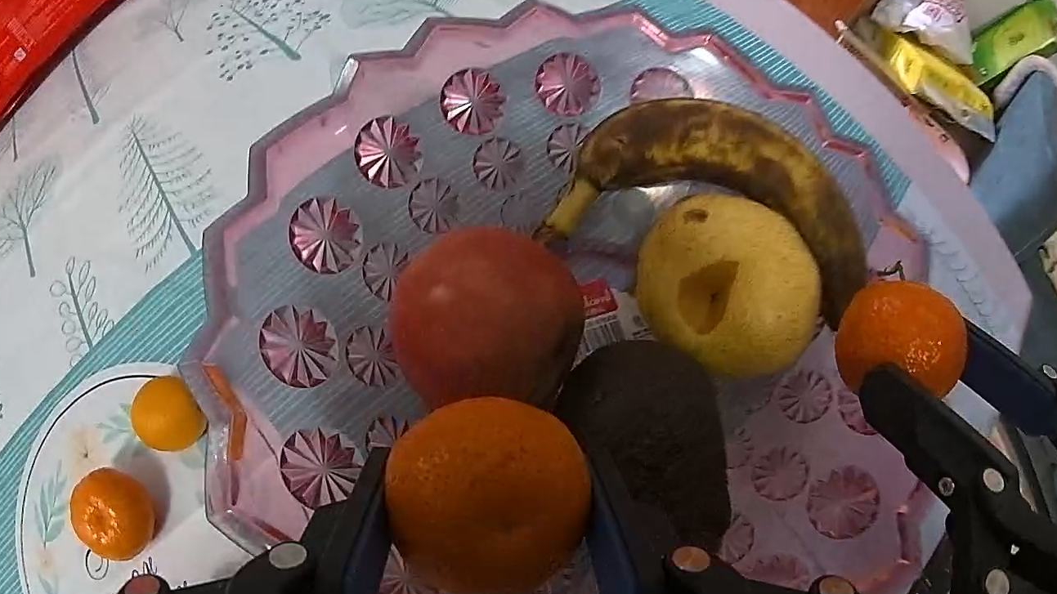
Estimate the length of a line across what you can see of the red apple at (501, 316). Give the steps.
Actual size ≈ 6.3 cm
Endpoints: (387, 320), (585, 314)
Apparent size = √((585 - 387)² + (320 - 314)²) = 198 px
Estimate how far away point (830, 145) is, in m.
0.164
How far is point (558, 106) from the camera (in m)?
0.201
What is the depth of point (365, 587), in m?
0.080
